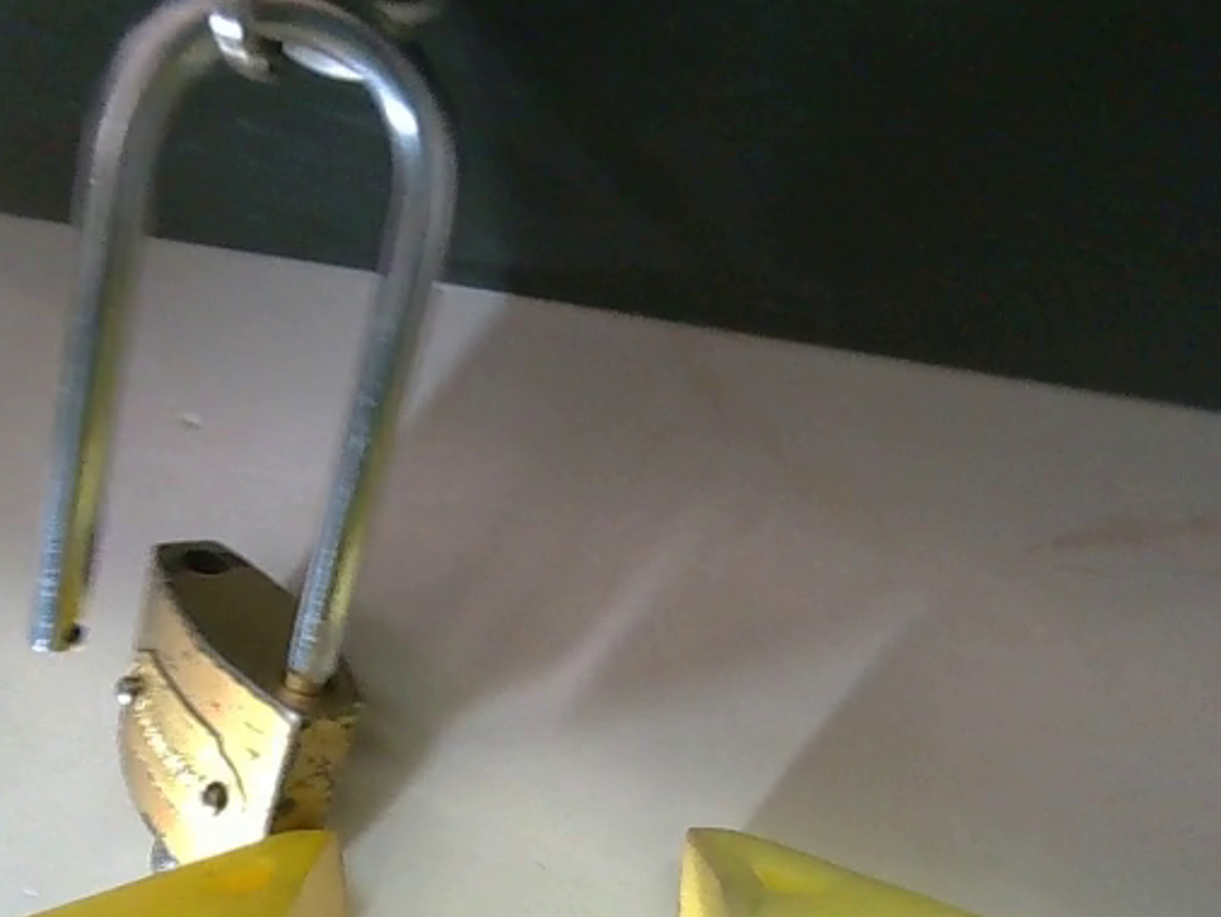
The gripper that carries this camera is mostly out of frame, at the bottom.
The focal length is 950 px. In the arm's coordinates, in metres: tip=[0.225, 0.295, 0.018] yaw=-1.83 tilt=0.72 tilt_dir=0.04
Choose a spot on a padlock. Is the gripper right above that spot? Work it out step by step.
Padlock: at (228, 701)
Where the gripper would land: (526, 874)
Gap right in the image: about -0.023 m
Gap up in the image: about 0.017 m
Image right, in the arm's axes = (cos(yaw), sin(yaw)) = (cos(-1.83), sin(-1.83)) = (-0.256, -0.967)
Image up, in the arm's axes = (-sin(yaw), cos(yaw)) = (0.967, -0.256)
Move = gap right * image right + gap up * image up = -0.023 * (-0.256, -0.967) + 0.017 * (0.967, -0.256) = (0.022, 0.018) m
Target = tip + move = (0.225, 0.295) + (0.022, 0.018) = (0.247, 0.313) m
Length of the move = sqrt(0.022^2 + 0.018^2) = 0.028 m
Lined up (within 0.02 m)? 0.028 >= 0.02, so no
